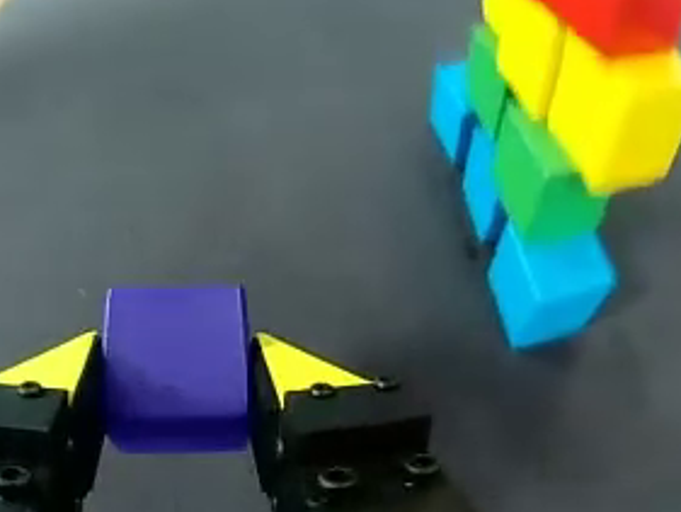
[request] Tell me which of the surface at (x=561, y=78) and the surface at (x=379, y=222) is more distant from the lens.
[reply] the surface at (x=379, y=222)
[request] How far off is the surface at (x=449, y=190) from whoever took this picture? Spell it out.
[reply] eight inches
[request] Is the surface at (x=422, y=3) nearer to the point the photo was taken from than the surface at (x=464, y=234)? True or false?
[reply] false
[request] What is the direct line distance between the surface at (x=422, y=3) and the surface at (x=345, y=319)? Spell it out.
[reply] nine inches
[request] Measure the straight-line distance from the surface at (x=561, y=78) to the surface at (x=464, y=234). Spell it out.
[reply] three inches
[request] Let me know whether the surface at (x=345, y=319) is farther from the camera than 3 inches. True or false?
[reply] true
[request] Depth of the surface at (x=30, y=316) from the viewer? Spell it out.
[reply] seven inches
